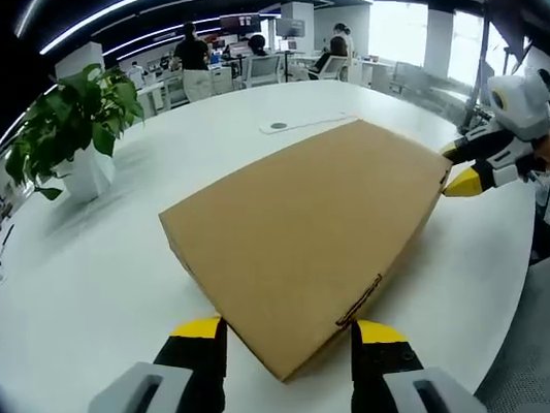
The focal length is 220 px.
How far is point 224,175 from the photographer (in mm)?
371

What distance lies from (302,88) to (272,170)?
0.871 meters

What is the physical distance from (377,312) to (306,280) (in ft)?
0.399

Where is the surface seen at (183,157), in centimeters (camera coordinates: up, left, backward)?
(11.1, 20.5, -44.7)

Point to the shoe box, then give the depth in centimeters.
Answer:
(306, 225), 13.9 centimeters

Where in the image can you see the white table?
(85, 272)

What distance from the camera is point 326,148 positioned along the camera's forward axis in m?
0.210

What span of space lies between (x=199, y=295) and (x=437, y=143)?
2.074ft

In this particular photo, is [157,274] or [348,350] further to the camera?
[157,274]

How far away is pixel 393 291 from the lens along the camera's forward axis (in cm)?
18.9

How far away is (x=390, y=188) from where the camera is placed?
162mm

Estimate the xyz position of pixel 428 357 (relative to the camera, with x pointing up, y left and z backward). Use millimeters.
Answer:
(-141, -143, -128)

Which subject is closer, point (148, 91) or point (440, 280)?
point (440, 280)

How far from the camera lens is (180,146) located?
0.497 metres

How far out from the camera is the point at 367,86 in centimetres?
377.2

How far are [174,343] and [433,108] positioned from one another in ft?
9.860

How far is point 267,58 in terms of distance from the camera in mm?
2082

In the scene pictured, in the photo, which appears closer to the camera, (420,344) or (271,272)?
(271,272)

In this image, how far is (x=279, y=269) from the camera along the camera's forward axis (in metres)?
0.116
